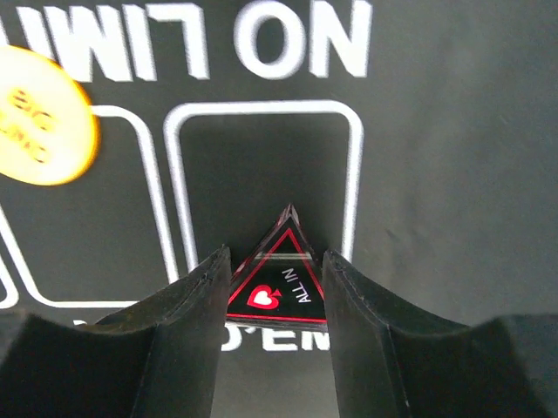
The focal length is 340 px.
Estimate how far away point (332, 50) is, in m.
0.114
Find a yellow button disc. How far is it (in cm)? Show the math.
Position in the image: (38, 118)
Opposite edges: (50, 60), (50, 185)
Apparent size = 185 - 60 = 125 px
Physical size ≈ 4.6 cm
Depth = focal length * physical size / apparent size = 340 * 4.6 / 125 = 12.5 cm
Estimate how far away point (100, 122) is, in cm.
12.5
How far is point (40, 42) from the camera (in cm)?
11.2
